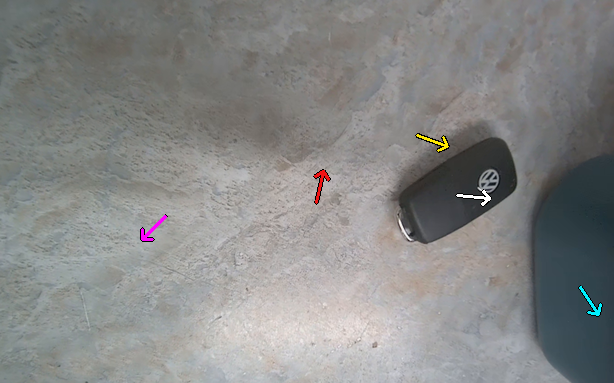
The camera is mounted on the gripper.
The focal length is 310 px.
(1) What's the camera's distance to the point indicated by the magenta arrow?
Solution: 156 mm.
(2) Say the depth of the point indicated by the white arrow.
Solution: 165 mm.
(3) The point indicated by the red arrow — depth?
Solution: 166 mm.
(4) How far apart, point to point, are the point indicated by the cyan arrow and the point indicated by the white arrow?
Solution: 74 mm.
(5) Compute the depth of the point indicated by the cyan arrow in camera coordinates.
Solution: 148 mm.
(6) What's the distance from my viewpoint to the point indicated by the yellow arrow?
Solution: 175 mm.
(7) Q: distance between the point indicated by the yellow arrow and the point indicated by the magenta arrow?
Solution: 171 mm.
